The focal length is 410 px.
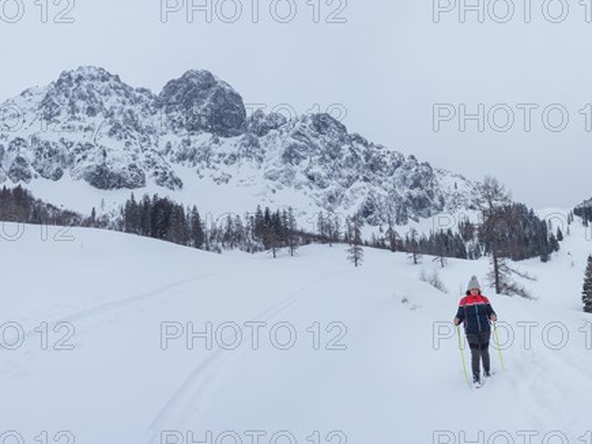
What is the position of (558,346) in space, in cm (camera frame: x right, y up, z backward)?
(737, -350, -1143)

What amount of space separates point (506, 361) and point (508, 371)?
780 mm

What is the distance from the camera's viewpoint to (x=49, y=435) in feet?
21.2

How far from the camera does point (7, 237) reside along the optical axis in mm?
24935

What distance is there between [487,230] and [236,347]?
935 inches

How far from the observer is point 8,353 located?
30.8ft

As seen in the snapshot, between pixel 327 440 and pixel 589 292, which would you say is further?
pixel 589 292

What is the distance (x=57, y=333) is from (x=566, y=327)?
16.8 metres

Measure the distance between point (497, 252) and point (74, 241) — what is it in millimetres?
30476

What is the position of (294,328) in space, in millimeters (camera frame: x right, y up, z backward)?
(-50, -3728, -14168)

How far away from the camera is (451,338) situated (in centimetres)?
1326

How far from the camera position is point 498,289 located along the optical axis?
29.1m

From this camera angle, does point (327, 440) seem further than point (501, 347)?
No

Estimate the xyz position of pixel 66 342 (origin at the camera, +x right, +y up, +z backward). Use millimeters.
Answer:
(-5925, -3103, -10430)

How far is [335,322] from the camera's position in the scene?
52.5 ft

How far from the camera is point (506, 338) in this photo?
12.6 meters

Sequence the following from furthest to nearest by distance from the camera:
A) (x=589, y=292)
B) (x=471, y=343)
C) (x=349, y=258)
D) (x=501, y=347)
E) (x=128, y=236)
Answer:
(x=349, y=258) > (x=589, y=292) > (x=128, y=236) > (x=501, y=347) > (x=471, y=343)

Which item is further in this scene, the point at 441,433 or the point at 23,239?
the point at 23,239

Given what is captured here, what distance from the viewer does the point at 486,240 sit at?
29393mm

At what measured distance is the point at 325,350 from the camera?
12.3 meters

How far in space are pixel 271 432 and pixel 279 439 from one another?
0.22m

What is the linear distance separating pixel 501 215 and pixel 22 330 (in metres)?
28.7

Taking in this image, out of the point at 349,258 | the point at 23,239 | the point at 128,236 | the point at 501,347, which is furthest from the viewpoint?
the point at 349,258
